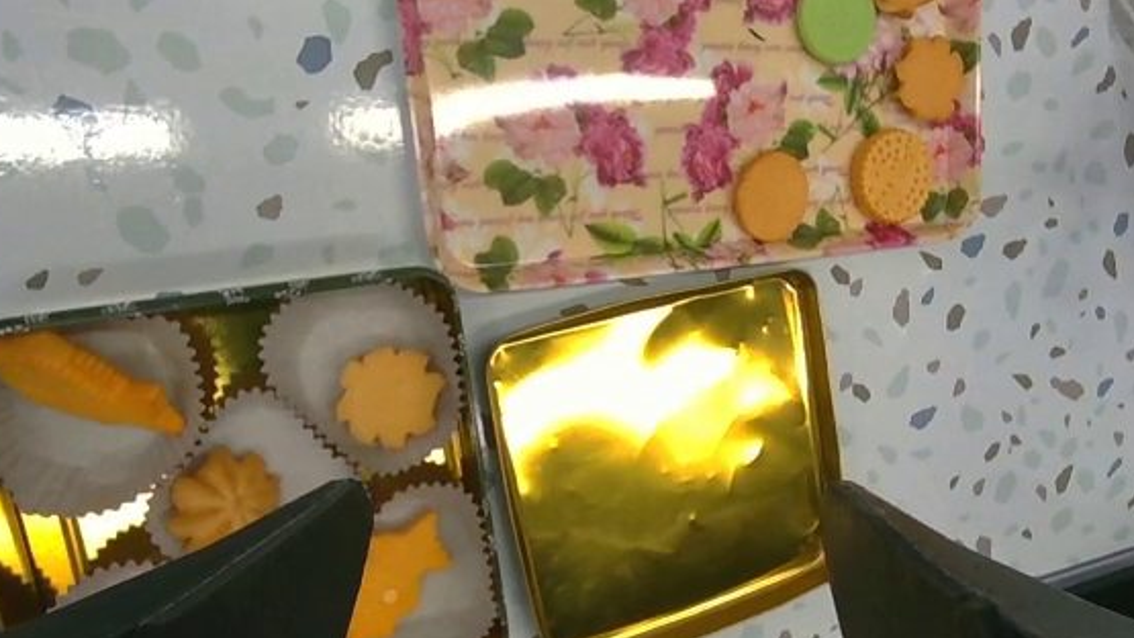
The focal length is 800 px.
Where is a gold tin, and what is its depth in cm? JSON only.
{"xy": [667, 426], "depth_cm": 39.7}
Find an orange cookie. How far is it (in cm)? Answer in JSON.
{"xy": [893, 160], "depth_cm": 40.8}
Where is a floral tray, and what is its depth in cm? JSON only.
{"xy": [607, 58], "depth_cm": 35.7}
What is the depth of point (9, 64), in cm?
28.1
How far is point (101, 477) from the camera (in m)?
0.290
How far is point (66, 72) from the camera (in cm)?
28.7
